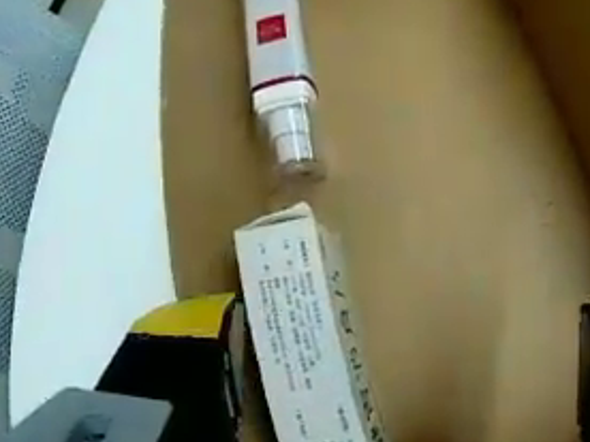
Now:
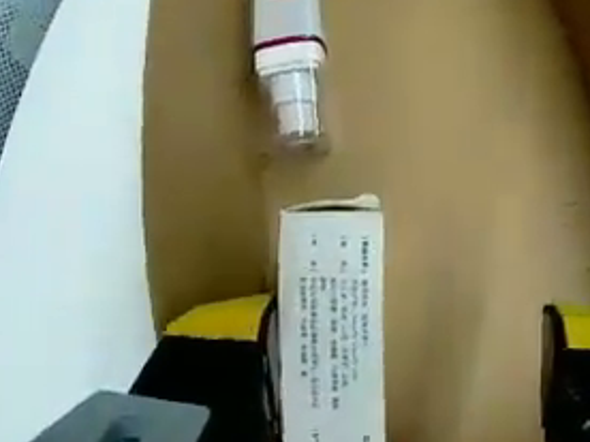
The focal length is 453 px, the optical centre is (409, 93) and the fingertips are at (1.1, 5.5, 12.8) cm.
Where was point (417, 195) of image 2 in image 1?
[407, 207]
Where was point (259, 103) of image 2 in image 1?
[260, 138]
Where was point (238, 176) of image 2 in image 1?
[246, 200]
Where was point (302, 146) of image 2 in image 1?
[299, 172]
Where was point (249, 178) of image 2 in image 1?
[256, 203]
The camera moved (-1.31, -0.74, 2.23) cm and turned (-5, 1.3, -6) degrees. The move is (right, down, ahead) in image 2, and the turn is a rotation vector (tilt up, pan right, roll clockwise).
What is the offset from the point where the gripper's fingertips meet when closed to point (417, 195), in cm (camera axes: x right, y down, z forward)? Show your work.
In image 1: (407, 207)
Lens distortion: small
Corrected for the turn = (407, 207) rotated by (5, -1.3, 6) degrees = (387, 165)
Disparity in x = 387 - 417 = -30 px
Pixels from centre = 387 - 409 = -22 px
Depth = (focal length · move right - pixels from centre · move ahead) / disparity = (453 · (-1.31) - (-22) · 2.23) / (-30) = (-593.43 - (-49.06)) / (-30) = -544.37 / (-30) = 18.1 cm
Right of the camera = (x - centre x) · depth / focal length = (417 - 409) · 18.1 / 453 = 0.3 cm
Down from the camera = (y - centre y) · depth / focal length = (195 - 93) · 18.1 / 453 = 4.1 cm
Offset = (right, down, depth) - fingertips = (0.3, 4.1, 18.1) - (1.1, 5.5, 12.8) = (-0.8, -1.4, 5.3) cm
Between the fingers? no
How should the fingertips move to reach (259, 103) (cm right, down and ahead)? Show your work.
In image 1: (260, 138)
Lens distortion: too large to triangulate
Depth ≈ 18.1 cm
Right of the camera ≈ -6.2 cm
Down from the camera ≈ 0.4 cm
Offset = (right, down, depth) - fingertips = (-6.2, 0.4, 18.1) - (1.1, 5.5, 12.8) = (-7.3, -5.1, 5.3) cm
Between the fingers? no
